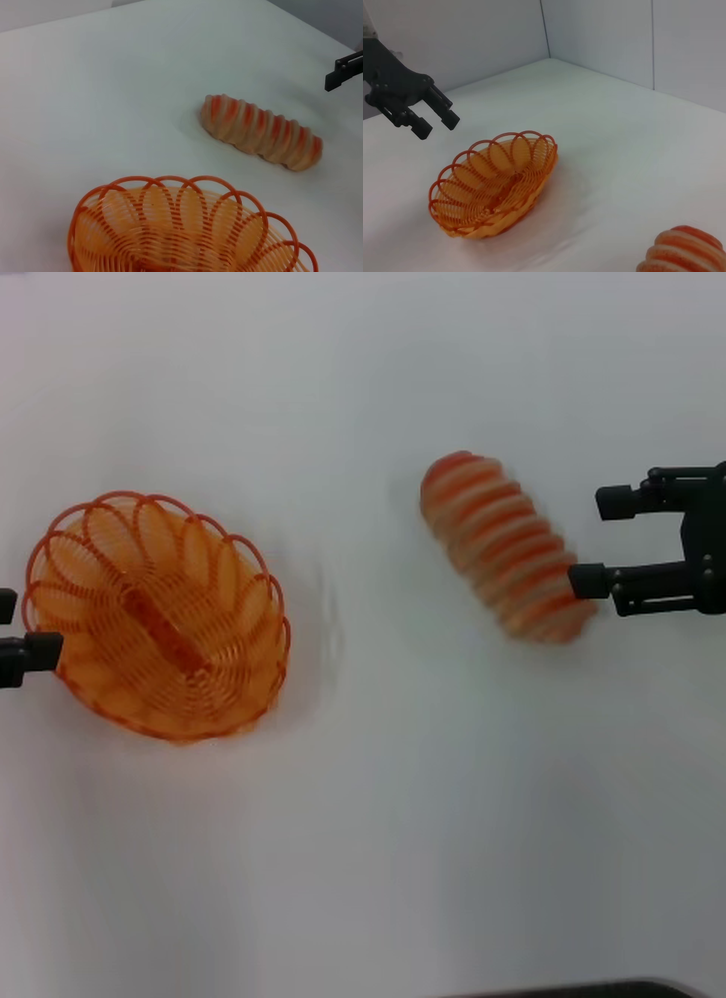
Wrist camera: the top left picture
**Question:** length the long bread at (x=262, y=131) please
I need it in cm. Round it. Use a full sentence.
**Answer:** The actual length of the long bread at (x=262, y=131) is close to 14 cm.

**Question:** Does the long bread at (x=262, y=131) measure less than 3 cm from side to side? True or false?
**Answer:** False.

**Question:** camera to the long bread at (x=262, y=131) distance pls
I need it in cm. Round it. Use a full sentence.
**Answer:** The estimated depth of the long bread at (x=262, y=131) from the camera is 41 cm.

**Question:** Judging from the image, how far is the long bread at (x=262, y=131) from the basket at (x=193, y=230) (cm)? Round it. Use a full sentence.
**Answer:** A string stretched from the long bread at (x=262, y=131) to the basket at (x=193, y=230) would measure 15 cm.

